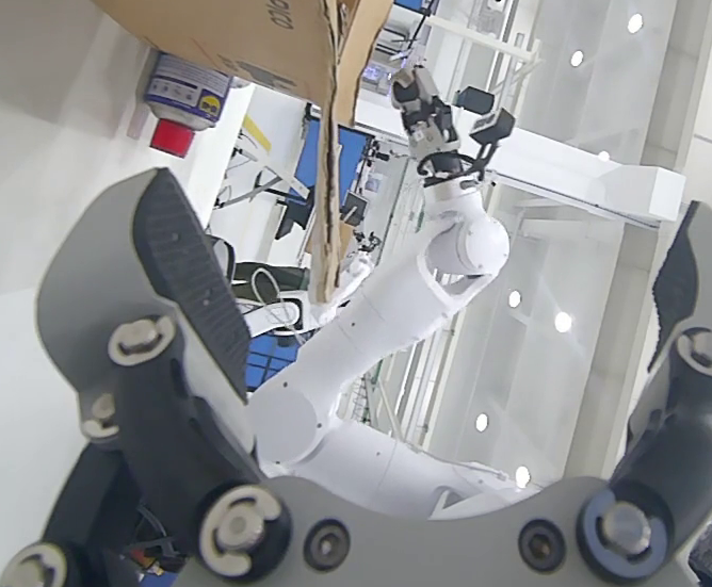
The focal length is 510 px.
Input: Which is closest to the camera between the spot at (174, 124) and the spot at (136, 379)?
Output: spot at (136, 379)
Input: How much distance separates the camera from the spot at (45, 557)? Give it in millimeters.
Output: 81
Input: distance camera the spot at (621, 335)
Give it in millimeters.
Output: 5223
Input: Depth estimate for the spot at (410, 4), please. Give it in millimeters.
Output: 3902
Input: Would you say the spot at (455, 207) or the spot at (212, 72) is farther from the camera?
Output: spot at (455, 207)
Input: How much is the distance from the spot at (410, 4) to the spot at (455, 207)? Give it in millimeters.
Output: 4004
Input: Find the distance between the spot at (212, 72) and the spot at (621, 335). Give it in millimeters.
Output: 5632
